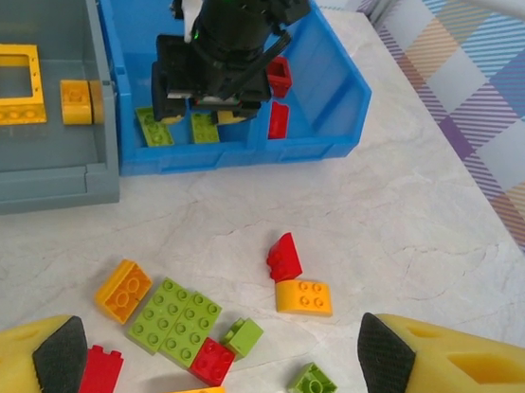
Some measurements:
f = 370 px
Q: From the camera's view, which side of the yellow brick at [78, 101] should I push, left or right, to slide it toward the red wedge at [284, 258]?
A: left
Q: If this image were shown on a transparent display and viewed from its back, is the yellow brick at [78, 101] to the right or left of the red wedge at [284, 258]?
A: right
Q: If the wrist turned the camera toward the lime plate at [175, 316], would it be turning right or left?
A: left
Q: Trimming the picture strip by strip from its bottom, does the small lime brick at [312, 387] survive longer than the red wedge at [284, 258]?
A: no
